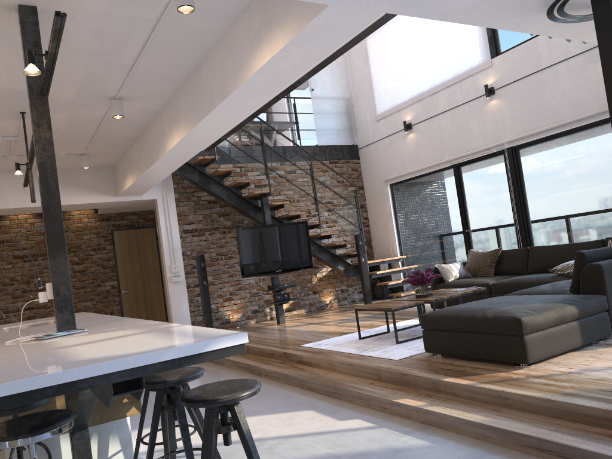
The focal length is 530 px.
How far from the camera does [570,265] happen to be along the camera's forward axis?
5537mm

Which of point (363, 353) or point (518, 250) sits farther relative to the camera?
point (518, 250)

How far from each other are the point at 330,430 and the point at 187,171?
5.36 meters

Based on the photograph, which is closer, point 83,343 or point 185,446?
point 83,343

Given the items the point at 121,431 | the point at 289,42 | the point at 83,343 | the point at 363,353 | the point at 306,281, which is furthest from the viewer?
the point at 306,281

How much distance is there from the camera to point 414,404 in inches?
135

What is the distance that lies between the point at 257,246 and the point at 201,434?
4.63 m

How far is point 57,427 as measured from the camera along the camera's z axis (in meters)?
2.08

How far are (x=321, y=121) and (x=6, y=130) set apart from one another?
551 centimetres

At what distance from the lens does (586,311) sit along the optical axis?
3850mm

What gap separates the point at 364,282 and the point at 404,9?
628cm

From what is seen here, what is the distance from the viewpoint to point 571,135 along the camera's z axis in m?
6.54

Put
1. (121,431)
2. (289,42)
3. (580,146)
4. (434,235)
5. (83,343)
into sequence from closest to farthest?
1. (83,343)
2. (289,42)
3. (121,431)
4. (580,146)
5. (434,235)

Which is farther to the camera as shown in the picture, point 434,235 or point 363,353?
point 434,235

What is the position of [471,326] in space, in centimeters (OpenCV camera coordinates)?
(121, 65, 387)

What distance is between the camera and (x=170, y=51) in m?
4.11

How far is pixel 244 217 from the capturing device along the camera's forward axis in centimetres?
880

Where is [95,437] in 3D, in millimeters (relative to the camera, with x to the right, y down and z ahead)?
(-1310, 1241, 3296)

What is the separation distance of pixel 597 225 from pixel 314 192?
13.0 ft

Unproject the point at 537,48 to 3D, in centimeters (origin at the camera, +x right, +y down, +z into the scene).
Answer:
(293, -240, 671)

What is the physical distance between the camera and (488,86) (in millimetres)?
7418

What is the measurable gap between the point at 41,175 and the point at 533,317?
128 inches

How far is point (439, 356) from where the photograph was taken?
14.0 feet
